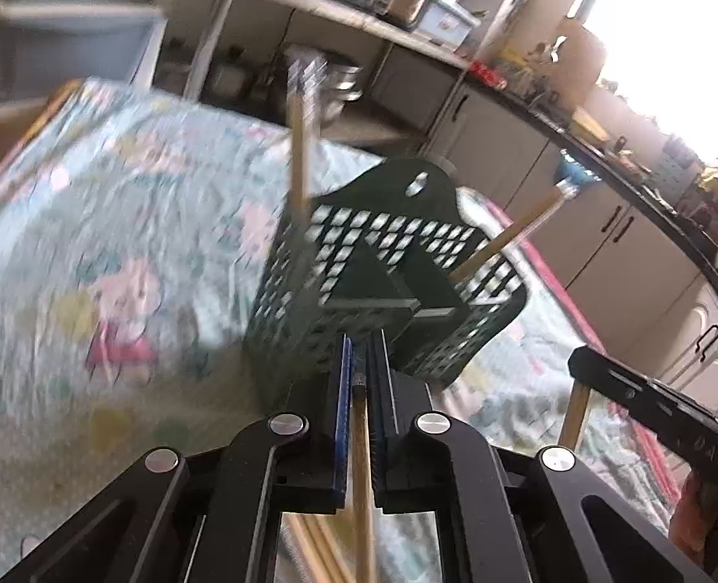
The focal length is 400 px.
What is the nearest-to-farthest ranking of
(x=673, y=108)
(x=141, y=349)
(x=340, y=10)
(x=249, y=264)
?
(x=141, y=349)
(x=249, y=264)
(x=340, y=10)
(x=673, y=108)

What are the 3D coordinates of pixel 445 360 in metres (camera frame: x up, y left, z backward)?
(-0.054, -0.066, -0.303)

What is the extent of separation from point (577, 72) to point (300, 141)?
198.7 centimetres

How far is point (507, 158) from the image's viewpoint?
1.429 m

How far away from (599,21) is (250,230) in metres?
2.182

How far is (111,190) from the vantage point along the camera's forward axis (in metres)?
0.320

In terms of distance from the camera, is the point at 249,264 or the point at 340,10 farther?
the point at 340,10

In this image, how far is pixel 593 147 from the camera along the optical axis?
1.387m

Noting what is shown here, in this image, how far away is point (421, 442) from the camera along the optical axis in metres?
0.078

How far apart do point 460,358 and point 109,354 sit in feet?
0.851

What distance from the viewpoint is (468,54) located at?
153.5 centimetres

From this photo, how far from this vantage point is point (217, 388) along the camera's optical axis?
0.794ft

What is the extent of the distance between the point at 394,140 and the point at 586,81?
44.42 inches

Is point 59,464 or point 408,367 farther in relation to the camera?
point 408,367

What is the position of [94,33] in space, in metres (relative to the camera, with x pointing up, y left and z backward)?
(0.363, 0.384, -0.391)

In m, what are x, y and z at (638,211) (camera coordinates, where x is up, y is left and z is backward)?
(0.273, -1.051, -1.208)

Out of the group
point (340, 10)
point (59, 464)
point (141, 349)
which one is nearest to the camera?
point (59, 464)

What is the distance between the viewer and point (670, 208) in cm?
137.2

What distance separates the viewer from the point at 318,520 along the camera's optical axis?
206mm

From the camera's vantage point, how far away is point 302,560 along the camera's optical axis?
0.183 m

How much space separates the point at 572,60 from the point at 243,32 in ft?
5.128

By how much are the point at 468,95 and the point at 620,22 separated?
110.1 centimetres

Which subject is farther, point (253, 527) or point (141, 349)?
point (141, 349)
